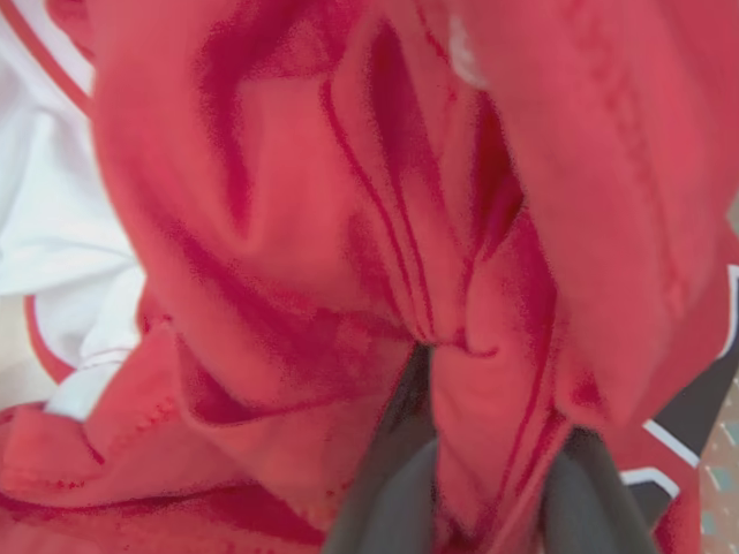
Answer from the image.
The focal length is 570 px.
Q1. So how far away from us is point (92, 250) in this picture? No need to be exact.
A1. 16 centimetres

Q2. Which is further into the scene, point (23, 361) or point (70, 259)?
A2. Point (23, 361)

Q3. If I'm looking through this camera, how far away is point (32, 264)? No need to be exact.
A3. 16 centimetres

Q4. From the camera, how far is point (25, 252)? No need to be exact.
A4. 16 centimetres

